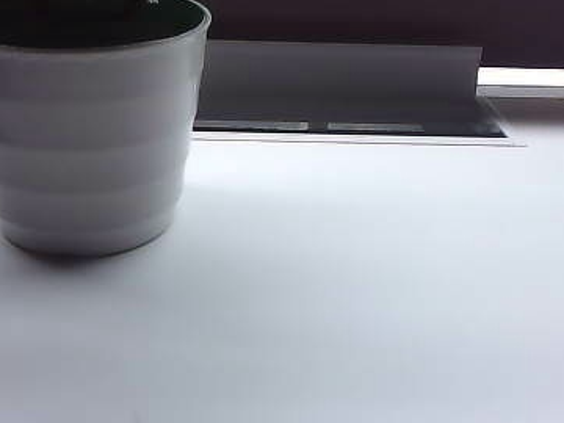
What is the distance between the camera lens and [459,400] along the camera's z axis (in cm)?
34.4

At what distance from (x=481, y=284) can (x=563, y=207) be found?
13.3 cm

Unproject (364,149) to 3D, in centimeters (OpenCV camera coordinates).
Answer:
(6.9, -5.2, 60.1)

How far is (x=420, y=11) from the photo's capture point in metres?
0.706

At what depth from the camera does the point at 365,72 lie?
69.1 centimetres

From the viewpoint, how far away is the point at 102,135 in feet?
1.258

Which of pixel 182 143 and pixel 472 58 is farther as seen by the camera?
pixel 472 58

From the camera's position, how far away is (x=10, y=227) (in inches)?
17.09

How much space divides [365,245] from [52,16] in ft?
0.789

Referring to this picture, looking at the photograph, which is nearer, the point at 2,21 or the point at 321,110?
the point at 2,21

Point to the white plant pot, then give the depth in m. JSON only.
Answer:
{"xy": [68, 119], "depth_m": 0.373}

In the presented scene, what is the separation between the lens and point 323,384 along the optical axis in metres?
0.348

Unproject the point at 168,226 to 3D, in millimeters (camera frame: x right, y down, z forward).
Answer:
(-76, 10, 470)

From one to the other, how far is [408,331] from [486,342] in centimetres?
4.1

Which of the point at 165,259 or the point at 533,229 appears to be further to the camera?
the point at 533,229

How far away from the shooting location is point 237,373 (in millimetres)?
352

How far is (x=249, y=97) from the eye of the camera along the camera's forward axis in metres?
0.691

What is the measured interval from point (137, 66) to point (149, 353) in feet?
0.486
